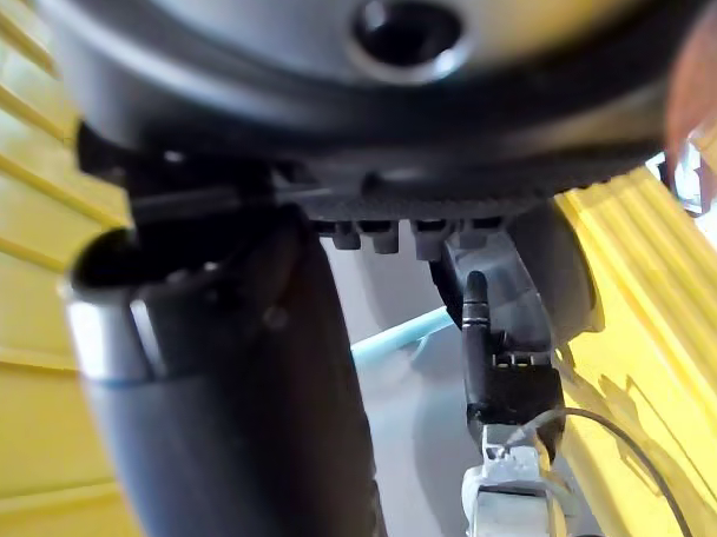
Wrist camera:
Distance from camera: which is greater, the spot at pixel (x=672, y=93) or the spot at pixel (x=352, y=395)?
the spot at pixel (x=352, y=395)
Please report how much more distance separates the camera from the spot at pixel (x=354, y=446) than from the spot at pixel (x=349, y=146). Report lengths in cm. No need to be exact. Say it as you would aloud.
two centimetres
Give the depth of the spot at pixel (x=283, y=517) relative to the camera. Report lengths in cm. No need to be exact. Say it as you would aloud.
six centimetres
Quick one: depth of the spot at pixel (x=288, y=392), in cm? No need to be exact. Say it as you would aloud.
six centimetres
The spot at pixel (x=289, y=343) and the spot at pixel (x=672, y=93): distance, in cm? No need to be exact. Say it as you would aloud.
seven centimetres
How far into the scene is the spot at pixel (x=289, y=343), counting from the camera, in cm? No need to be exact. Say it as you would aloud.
six centimetres
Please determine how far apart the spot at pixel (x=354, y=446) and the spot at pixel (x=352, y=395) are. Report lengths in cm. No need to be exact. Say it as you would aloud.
one centimetre
